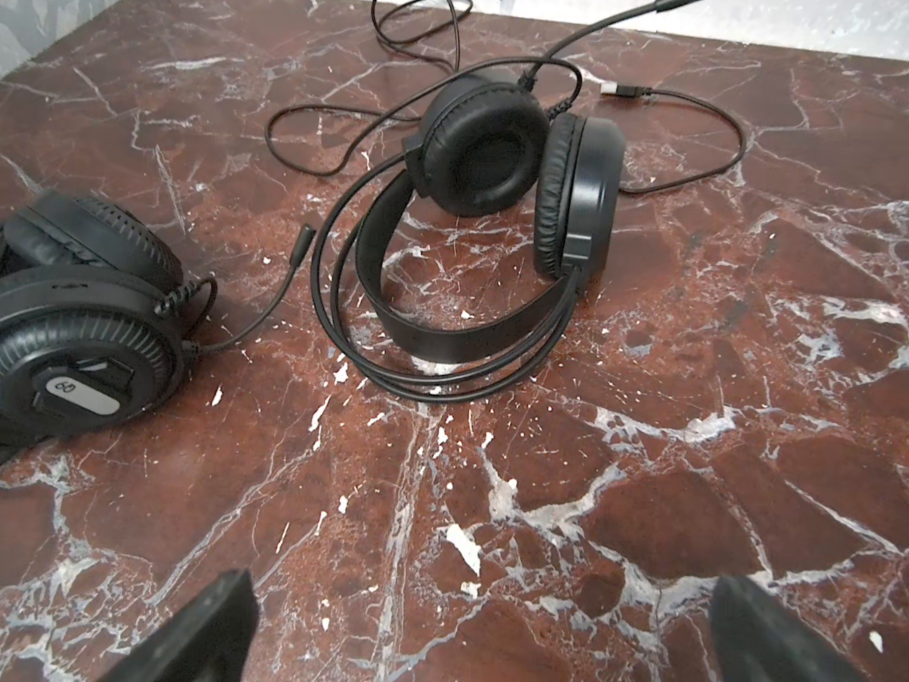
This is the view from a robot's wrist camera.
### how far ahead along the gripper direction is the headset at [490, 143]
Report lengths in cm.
around 29.2 cm

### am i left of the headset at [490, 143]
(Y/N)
Y

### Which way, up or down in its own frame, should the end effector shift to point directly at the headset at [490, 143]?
up

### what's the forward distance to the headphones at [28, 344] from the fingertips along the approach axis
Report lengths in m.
around 0.147 m

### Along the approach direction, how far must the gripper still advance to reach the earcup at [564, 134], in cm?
around 23.8 cm

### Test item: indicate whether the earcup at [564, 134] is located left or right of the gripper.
right

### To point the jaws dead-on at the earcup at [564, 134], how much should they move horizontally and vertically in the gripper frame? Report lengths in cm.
5.7 cm to the right; 5.9 cm up

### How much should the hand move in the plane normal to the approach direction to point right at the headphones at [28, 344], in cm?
22.3 cm to the left; 2.4 cm down

